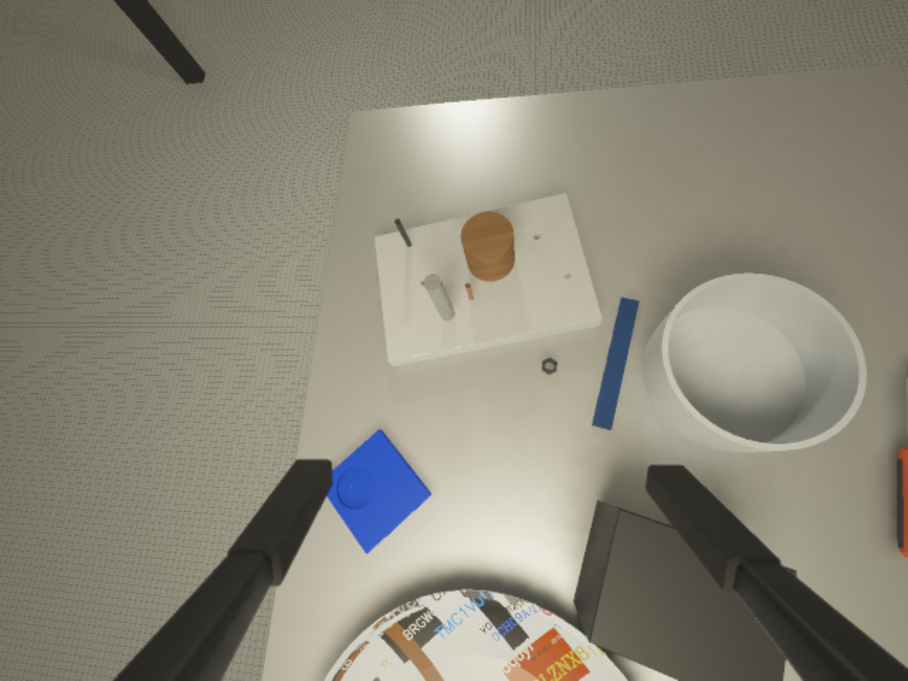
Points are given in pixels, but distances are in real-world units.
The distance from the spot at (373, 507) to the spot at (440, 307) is 17.9 centimetres.
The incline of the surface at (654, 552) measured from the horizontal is 0°.
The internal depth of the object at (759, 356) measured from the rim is 5.5 centimetres.
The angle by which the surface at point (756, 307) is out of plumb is 3°.
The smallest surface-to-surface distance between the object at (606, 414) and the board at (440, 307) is 1.2 centimetres.
